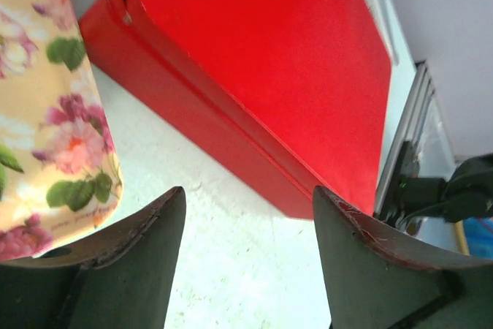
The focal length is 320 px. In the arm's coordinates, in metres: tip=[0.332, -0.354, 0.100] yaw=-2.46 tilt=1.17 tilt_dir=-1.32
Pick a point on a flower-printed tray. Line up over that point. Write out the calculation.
Flower-printed tray: at (7, 117)
Going straight down, the gripper lands at: (157, 191)
Offset right in the image ~ -0.085 m
Offset up in the image ~ 0.038 m
Image right, in the arm's axes = (cos(yaw), sin(yaw)) = (cos(-2.46), sin(-2.46)) = (-0.777, -0.630)
Image up, in the arm's axes = (-sin(yaw), cos(yaw)) = (0.630, -0.777)
Move = offset right * image right + offset up * image up = -0.085 * (-0.777, -0.630) + 0.038 * (0.630, -0.777) = (0.090, 0.024) m
Target = tip + move = (0.332, -0.354) + (0.090, 0.024) = (0.422, -0.330) m
Length of the move = sqrt(0.090**2 + 0.024**2) = 0.093 m
Lined up already (within 0.02 m)? 0.093 >= 0.02, so no
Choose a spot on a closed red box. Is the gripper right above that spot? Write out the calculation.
Closed red box: at (270, 73)
Going straight down, the gripper lands at: (157, 191)
Offset right in the image ~ 0.036 m
Offset up in the image ~ 0.073 m
Image right, in the arm's axes = (cos(yaw), sin(yaw)) = (cos(-2.46), sin(-2.46)) = (-0.777, -0.630)
Image up, in the arm's axes = (-sin(yaw), cos(yaw)) = (0.630, -0.777)
Move = offset right * image right + offset up * image up = 0.036 * (-0.777, -0.630) + 0.073 * (0.630, -0.777) = (0.018, -0.079) m
Target = tip + move = (0.332, -0.354) + (0.018, -0.079) = (0.350, -0.433) m
Length of the move = sqrt(0.018**2 + (-0.079)**2) = 0.081 m
Lined up (within 0.02 m)? 0.081 >= 0.02, so no
